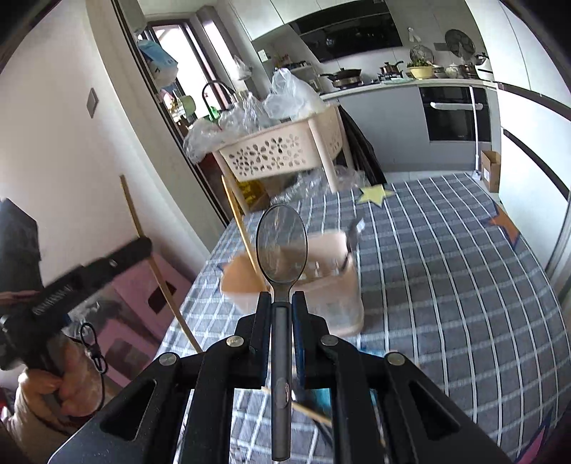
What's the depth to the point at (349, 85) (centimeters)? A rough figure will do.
143

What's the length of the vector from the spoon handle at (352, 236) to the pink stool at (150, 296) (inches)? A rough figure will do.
41

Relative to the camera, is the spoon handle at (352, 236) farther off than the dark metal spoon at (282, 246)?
Yes

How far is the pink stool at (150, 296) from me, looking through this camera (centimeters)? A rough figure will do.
93

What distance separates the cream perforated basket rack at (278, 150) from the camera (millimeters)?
573

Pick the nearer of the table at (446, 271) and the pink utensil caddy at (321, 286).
pink utensil caddy

